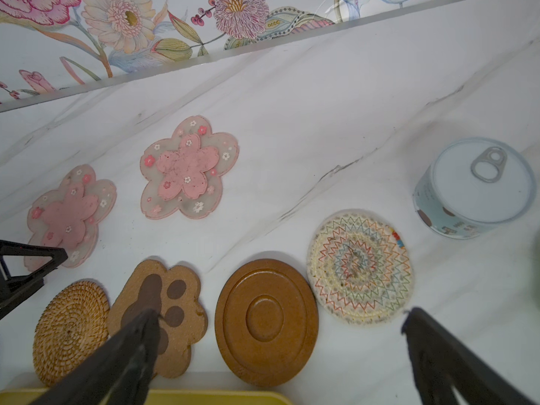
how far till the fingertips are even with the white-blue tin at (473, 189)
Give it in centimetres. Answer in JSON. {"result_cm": 12}
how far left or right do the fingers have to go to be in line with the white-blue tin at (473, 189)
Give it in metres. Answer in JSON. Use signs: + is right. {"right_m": 0.16}
